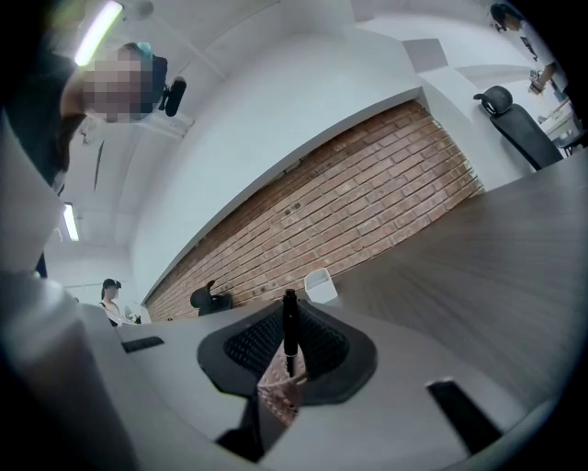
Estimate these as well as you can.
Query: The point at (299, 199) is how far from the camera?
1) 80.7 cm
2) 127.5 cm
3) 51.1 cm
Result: 1
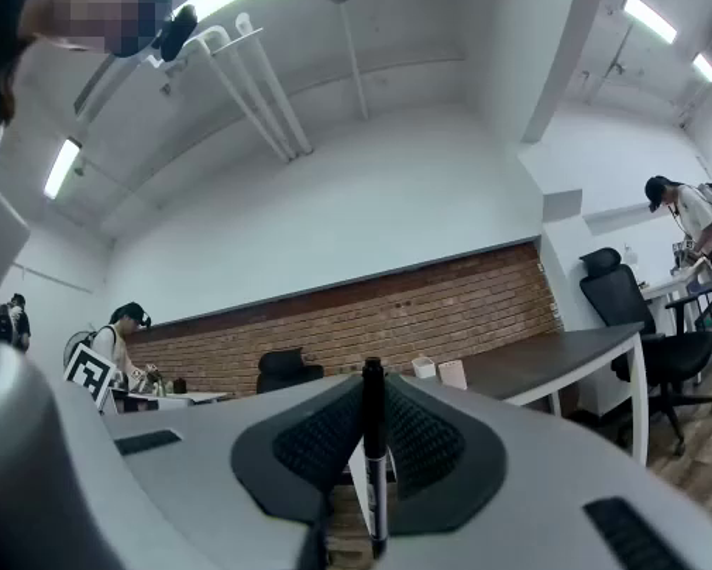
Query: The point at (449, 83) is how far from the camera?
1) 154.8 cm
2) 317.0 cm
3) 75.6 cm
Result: 1
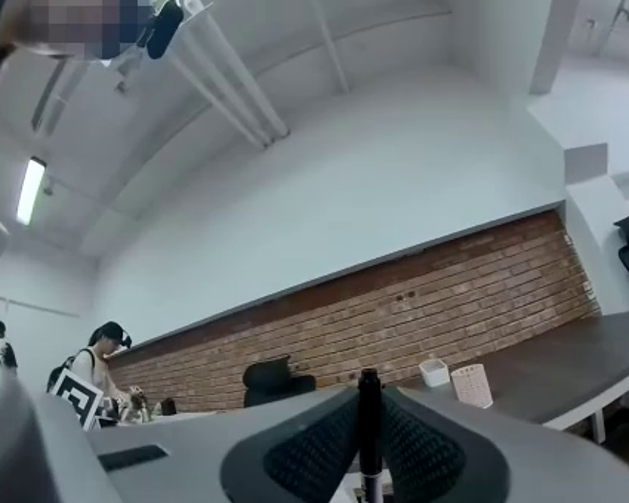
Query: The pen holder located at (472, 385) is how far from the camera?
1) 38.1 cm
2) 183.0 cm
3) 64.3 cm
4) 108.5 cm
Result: 1
